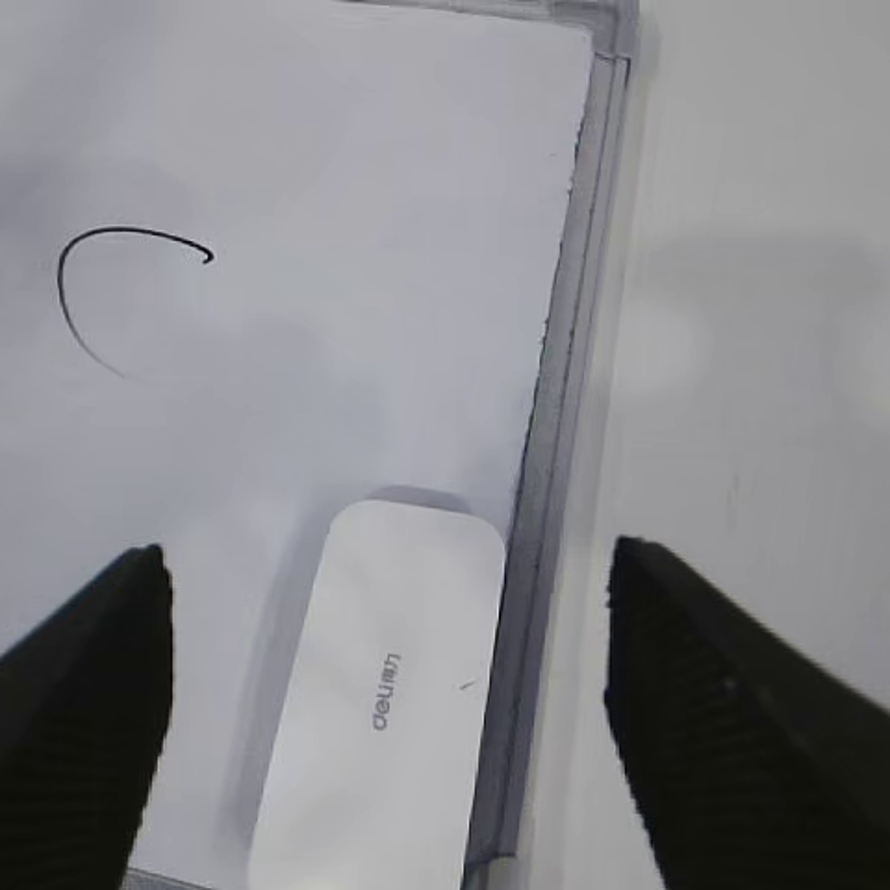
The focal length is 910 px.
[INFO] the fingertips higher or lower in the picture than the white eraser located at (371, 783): higher
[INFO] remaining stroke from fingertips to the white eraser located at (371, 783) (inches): 3.8
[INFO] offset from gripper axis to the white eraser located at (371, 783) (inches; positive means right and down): (-0.1, 5.3)
